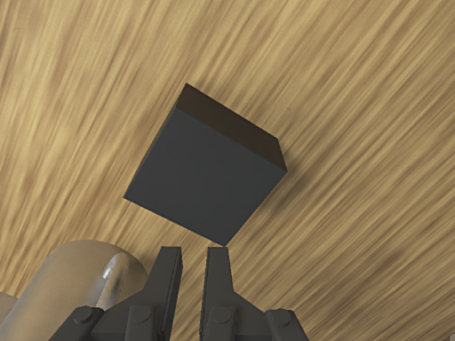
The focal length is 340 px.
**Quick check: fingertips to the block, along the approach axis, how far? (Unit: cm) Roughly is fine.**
7

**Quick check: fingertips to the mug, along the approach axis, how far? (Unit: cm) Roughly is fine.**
7

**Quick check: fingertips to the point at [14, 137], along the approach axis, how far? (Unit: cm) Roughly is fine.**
11

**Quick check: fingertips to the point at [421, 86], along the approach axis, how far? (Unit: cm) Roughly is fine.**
12

